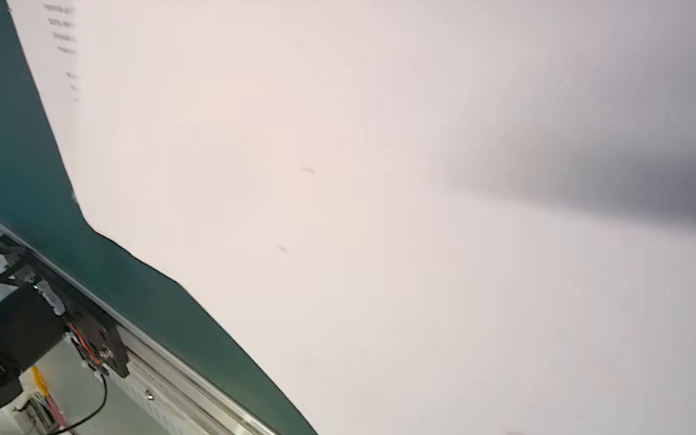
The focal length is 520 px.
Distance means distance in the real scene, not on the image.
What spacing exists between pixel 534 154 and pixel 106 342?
0.374m

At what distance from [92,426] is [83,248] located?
19.10 inches

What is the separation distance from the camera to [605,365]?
159 mm

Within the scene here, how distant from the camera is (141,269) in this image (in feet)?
0.987

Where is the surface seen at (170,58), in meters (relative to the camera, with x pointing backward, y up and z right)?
(-0.182, 0.055, -0.065)

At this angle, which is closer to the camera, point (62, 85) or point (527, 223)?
point (527, 223)

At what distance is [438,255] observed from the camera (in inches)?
6.58

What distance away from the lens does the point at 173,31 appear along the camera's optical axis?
0.570ft

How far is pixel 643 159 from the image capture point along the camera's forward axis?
12.6 cm

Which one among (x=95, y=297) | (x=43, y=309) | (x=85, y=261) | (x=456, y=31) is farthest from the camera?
(x=43, y=309)

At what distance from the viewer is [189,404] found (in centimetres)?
38.2

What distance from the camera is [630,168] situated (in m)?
0.128

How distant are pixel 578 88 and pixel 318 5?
6.2 centimetres

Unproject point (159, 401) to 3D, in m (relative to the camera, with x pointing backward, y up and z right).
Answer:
(-0.414, -0.144, -0.157)

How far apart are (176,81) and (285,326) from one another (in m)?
0.111

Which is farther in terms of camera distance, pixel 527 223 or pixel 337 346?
pixel 337 346

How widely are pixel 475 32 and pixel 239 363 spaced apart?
216mm

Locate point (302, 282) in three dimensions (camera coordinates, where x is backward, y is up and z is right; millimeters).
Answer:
(-211, -24, -19)

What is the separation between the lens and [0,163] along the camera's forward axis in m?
0.363

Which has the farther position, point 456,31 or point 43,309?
point 43,309

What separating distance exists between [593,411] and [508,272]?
0.045m

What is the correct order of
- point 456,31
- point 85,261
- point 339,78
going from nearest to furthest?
point 456,31, point 339,78, point 85,261

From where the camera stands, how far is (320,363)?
23.7 cm
